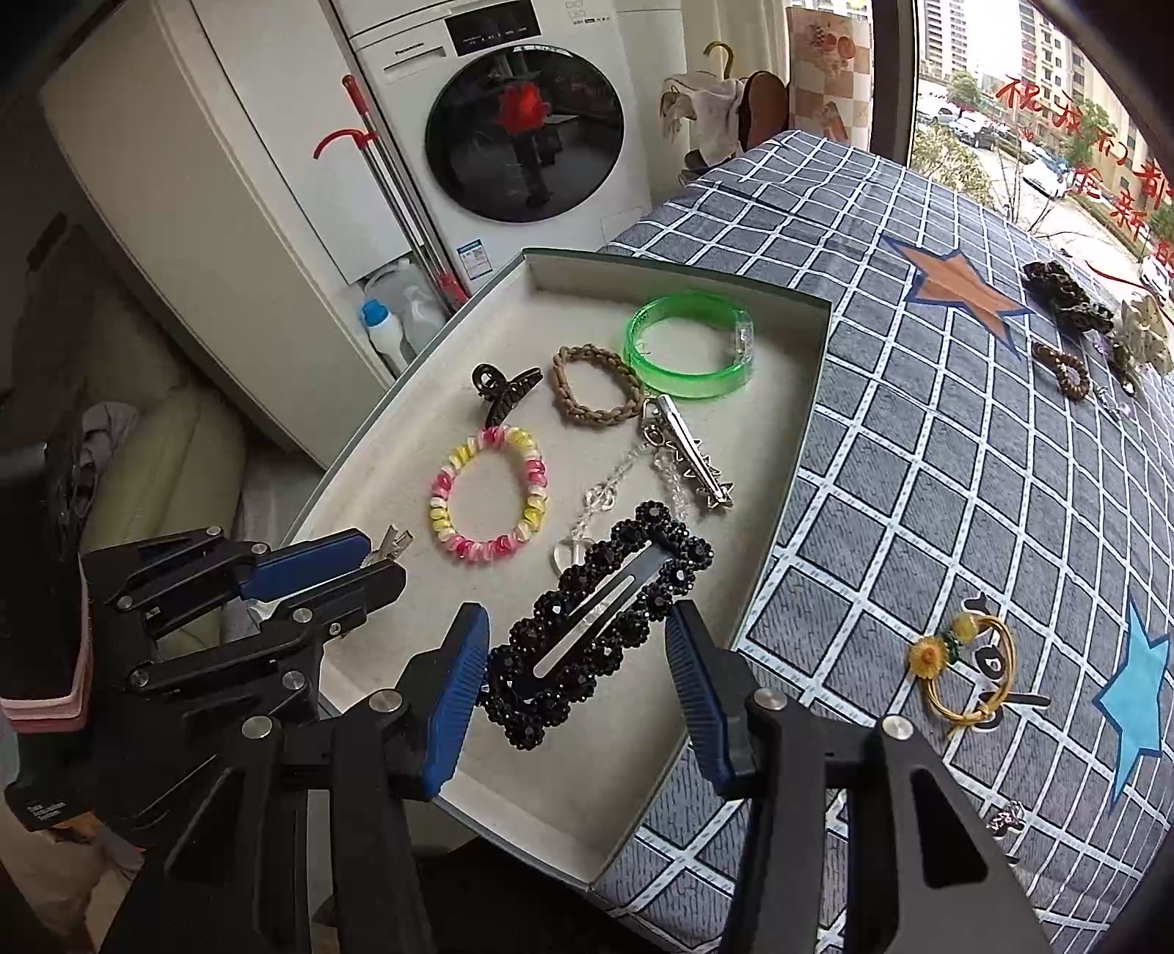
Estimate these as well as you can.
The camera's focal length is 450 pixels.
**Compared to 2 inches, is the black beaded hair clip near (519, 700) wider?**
No

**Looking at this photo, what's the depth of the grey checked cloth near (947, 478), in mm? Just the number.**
175

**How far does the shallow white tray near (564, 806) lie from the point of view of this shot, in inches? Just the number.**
5.9

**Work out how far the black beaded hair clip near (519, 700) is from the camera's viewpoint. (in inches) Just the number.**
4.5

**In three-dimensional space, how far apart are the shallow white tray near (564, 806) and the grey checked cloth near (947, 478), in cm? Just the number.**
23.9

